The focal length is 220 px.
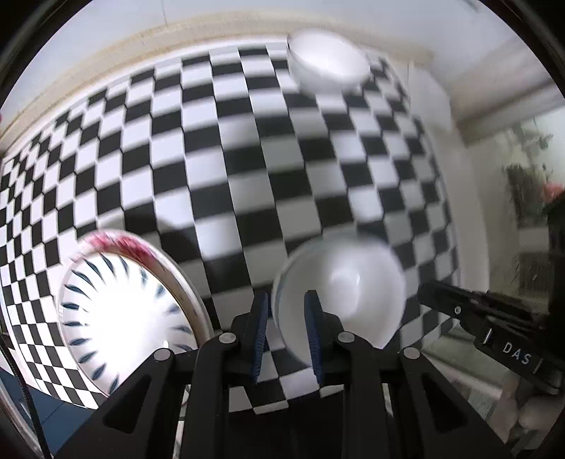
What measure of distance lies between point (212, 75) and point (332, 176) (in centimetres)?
22.2

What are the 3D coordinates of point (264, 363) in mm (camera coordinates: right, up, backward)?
(-23, -143, -220)

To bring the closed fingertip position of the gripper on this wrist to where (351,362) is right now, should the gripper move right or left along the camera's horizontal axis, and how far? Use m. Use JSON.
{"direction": "right", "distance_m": 0.023}

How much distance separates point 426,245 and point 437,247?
0.03 m

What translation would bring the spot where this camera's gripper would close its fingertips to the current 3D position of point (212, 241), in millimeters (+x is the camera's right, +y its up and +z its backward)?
(-76, 33, -88)

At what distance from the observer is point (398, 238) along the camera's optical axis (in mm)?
261

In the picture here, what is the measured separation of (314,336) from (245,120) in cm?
24.5

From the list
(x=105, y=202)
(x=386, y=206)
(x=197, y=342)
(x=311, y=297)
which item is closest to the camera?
(x=311, y=297)

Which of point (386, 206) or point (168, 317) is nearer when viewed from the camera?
point (168, 317)

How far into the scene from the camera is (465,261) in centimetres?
29.4

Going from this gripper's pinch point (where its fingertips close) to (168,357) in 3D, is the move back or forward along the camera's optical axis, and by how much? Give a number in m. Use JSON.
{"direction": "back", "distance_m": 0.069}

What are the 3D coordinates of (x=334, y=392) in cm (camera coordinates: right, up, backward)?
(6.8, -20.7, -23.4)

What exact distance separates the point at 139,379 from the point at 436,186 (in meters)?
0.41

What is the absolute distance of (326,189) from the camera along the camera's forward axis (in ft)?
0.80

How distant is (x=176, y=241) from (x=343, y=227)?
0.621 ft

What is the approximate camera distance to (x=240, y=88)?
231 mm

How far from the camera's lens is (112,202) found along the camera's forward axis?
196 mm

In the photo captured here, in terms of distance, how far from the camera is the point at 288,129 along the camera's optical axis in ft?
0.79

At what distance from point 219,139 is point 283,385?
0.998 ft

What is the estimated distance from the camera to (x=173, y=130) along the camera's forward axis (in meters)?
0.21

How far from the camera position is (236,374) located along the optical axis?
6.3 centimetres

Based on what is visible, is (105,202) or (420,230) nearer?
(105,202)

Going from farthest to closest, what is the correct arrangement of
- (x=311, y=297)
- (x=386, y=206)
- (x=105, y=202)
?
(x=386, y=206) → (x=105, y=202) → (x=311, y=297)

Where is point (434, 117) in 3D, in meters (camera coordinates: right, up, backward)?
(0.294, 0.239, -0.293)

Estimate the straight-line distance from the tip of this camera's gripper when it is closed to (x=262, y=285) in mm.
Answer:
99

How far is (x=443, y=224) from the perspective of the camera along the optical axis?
0.927ft

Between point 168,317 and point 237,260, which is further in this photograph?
point 237,260
